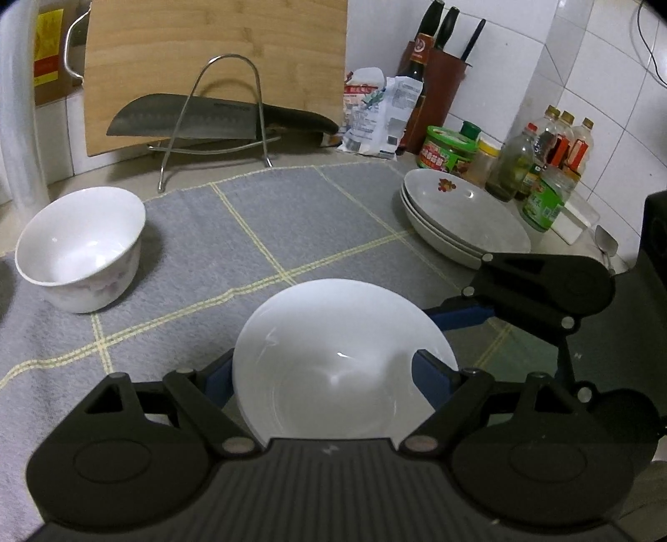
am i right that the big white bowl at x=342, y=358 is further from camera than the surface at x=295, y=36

no

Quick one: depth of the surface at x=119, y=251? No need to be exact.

0.21 metres

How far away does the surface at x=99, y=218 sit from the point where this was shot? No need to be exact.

0.20 metres

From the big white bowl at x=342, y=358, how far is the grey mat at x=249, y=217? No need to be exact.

0.18 metres

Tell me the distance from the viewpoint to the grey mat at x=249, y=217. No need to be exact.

0.29 metres

